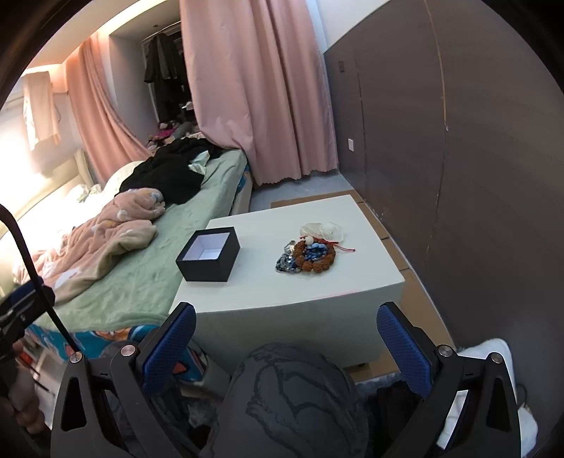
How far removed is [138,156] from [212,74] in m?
1.069

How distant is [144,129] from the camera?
1914 mm

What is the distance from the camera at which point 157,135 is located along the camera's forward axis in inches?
84.11

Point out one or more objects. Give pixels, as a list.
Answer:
- box (209, 259)

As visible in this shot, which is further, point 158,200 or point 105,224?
point 158,200

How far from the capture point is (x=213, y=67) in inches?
48.43

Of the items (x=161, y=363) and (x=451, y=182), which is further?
(x=451, y=182)

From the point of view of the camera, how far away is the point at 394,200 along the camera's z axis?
3.231 ft

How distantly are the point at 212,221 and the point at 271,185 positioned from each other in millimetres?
1436

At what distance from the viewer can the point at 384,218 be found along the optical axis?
3.815 ft

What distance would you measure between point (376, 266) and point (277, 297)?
0.188 meters

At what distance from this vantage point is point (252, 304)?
14.13 inches

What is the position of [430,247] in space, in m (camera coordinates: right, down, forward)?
(0.578, 0.021, 0.721)

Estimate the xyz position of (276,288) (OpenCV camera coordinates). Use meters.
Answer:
(-0.015, 0.083, 0.382)

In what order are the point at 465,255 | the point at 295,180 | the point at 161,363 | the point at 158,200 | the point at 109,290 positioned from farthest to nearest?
the point at 295,180 → the point at 158,200 → the point at 465,255 → the point at 109,290 → the point at 161,363

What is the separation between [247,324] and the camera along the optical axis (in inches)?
14.79

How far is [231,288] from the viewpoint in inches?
15.78

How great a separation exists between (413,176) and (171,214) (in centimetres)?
100.0
